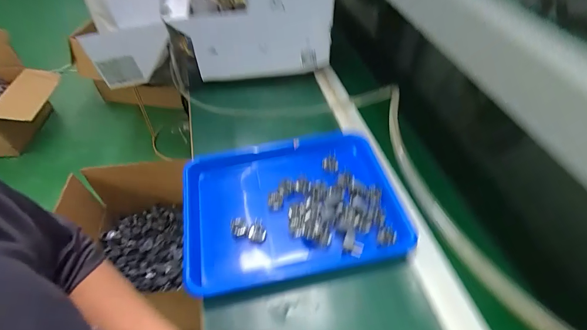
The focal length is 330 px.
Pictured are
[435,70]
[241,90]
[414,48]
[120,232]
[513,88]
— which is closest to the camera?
[513,88]

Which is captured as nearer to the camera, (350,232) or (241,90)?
(350,232)

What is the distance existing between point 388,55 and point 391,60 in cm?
2.3

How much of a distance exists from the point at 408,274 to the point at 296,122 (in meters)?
0.364

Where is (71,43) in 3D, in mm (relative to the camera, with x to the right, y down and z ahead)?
(-1251, -686, 1862)

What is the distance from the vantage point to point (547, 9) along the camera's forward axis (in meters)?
0.367

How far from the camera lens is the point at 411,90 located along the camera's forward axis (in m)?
1.525

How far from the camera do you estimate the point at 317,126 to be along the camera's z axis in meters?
0.701

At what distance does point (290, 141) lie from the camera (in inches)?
23.36

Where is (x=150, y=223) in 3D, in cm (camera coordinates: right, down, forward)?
(-49.0, 20.0, 113.4)

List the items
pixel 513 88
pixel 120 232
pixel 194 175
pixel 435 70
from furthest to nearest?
1. pixel 435 70
2. pixel 120 232
3. pixel 194 175
4. pixel 513 88

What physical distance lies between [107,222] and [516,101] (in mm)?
1279

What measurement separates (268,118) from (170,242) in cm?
62.3

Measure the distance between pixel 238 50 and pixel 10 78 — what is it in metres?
1.904

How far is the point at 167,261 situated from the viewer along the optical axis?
41.08 inches

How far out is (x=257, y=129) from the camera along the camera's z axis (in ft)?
2.408

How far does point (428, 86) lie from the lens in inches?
59.16

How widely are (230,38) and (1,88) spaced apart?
1.925 m

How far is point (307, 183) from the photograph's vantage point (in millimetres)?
549

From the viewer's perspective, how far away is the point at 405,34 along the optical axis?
1166mm

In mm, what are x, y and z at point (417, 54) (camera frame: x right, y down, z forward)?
(479, -429, 1282)

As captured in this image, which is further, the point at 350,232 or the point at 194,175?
the point at 194,175
